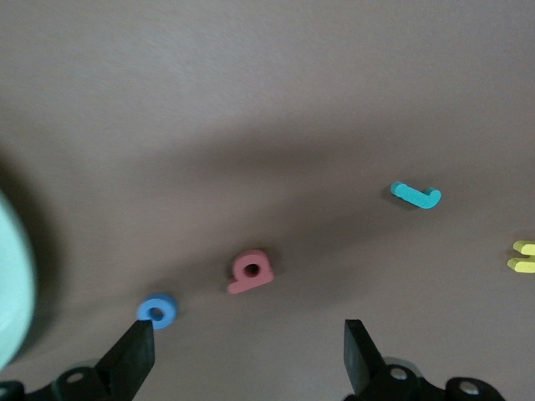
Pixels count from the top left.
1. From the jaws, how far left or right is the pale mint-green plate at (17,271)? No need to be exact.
Left 6 in.
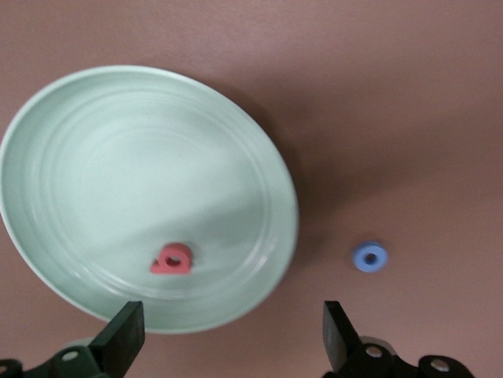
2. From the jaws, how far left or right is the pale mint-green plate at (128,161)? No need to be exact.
Left 3 in.
